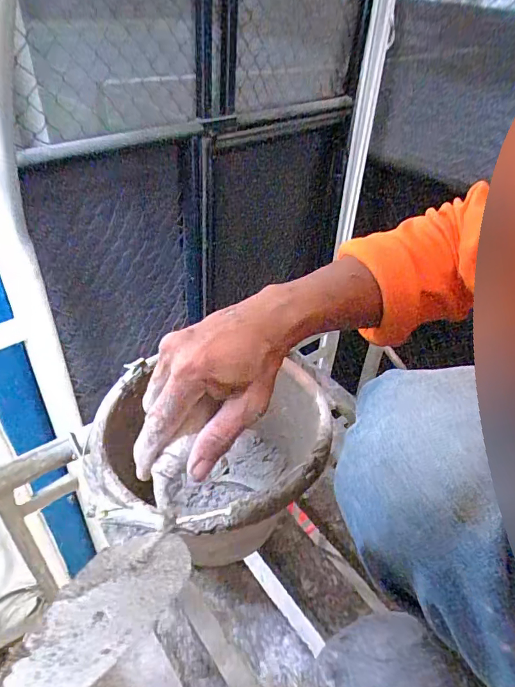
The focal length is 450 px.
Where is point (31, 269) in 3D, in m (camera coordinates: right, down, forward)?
(-0.587, -0.192, 1.178)

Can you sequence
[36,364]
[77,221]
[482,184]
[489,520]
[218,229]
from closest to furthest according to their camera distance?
1. [489,520]
2. [482,184]
3. [36,364]
4. [77,221]
5. [218,229]

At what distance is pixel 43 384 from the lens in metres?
1.390

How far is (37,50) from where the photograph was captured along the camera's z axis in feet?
3.966

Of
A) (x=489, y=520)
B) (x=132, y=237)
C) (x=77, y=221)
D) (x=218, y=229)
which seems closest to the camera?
(x=489, y=520)

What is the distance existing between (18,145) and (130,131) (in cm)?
38.1

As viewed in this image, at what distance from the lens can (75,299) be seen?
1657 millimetres

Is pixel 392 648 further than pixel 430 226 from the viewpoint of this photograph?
Yes

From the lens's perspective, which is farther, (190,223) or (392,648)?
(190,223)

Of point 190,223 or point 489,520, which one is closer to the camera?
point 489,520

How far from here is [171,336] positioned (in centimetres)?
32.6

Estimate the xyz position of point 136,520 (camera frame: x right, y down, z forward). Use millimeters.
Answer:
(-104, 152, 390)

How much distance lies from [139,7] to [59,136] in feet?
1.324

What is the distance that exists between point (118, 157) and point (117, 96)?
201 mm

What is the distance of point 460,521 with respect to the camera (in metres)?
0.201

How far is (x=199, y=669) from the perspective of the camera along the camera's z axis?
505 mm

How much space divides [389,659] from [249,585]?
0.184m

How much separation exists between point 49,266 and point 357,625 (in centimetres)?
143.5

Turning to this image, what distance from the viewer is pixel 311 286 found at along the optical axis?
363 mm

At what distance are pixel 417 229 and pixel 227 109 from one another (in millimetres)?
1374

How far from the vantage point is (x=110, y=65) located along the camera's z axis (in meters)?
1.339

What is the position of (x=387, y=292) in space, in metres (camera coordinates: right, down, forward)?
(0.112, -0.044, 0.392)

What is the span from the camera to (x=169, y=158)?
1518mm
